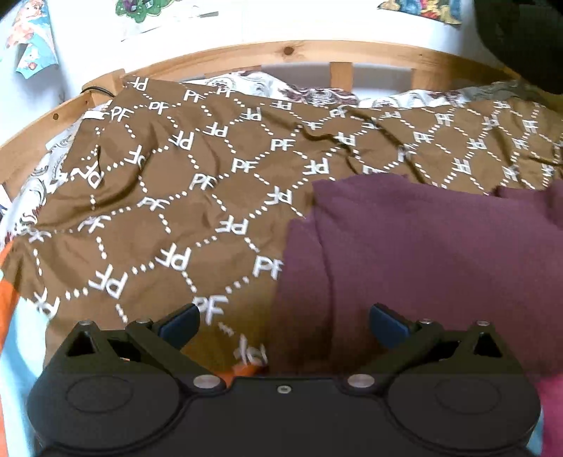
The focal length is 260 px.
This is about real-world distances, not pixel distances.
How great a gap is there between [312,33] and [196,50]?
0.265 m

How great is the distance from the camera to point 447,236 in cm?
22.8

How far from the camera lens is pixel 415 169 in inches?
12.83

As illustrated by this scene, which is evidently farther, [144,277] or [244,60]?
[244,60]

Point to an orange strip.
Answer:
(7, 309)

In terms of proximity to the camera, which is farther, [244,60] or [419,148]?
[244,60]

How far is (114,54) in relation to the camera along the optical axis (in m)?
0.424

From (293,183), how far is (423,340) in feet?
0.939

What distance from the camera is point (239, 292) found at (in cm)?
23.1

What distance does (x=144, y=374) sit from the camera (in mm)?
57

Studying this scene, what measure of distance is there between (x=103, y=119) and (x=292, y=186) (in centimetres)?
29.1

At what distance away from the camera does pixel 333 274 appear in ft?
0.725

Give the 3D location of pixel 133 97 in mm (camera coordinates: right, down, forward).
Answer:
(-222, -212, 297)

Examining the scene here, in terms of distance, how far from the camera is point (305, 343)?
17.8cm

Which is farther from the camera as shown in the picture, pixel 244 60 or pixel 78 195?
pixel 244 60

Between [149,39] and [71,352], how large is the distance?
0.672 m

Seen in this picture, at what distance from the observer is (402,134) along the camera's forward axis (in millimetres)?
352

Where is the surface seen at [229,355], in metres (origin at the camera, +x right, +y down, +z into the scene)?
(-0.041, 0.085, 0.182)
